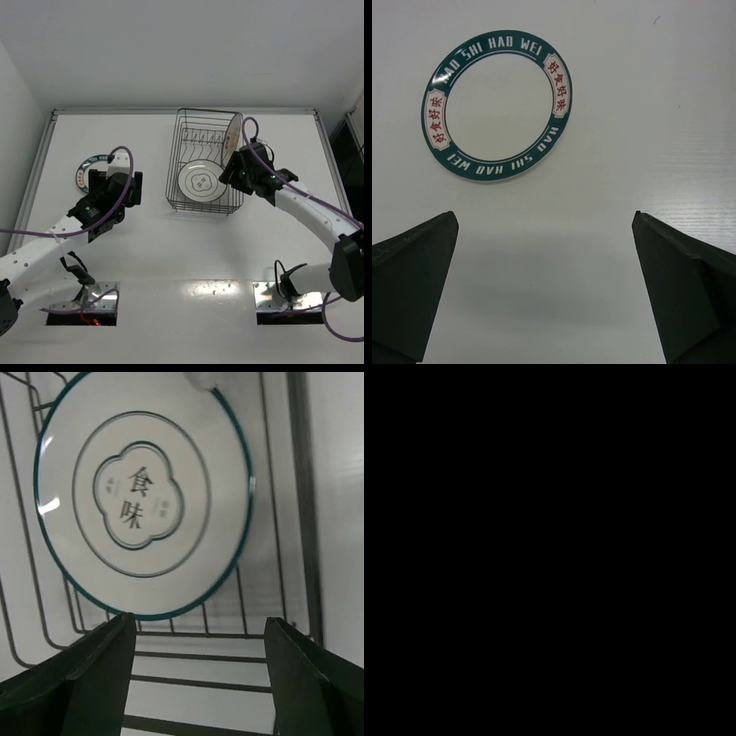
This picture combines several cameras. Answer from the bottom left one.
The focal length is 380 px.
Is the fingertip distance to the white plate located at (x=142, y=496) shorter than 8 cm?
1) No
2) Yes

1)

